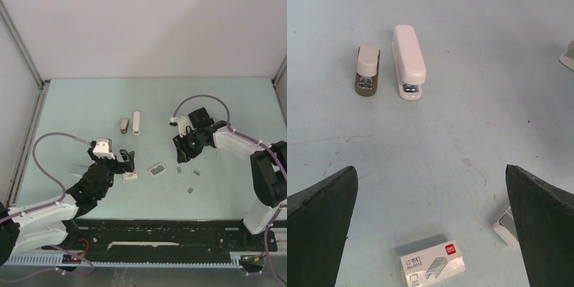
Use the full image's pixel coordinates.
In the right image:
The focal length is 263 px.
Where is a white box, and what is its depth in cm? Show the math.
Location: (431, 262)
Opposite edges: (402, 275), (461, 256)
Span in the image = √((461 − 402)² + (275 − 256)²) = 62 px
True span ≈ 5.5 cm
Depth = focal length × true span / span in the image = 263 × 5.5 / 62 = 23.3 cm
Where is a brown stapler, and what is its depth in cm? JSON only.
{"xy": [368, 70], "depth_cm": 29.7}
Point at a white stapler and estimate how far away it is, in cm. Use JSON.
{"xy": [408, 62], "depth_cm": 31.0}
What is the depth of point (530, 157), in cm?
33.9
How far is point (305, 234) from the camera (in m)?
0.089
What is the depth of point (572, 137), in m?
0.376
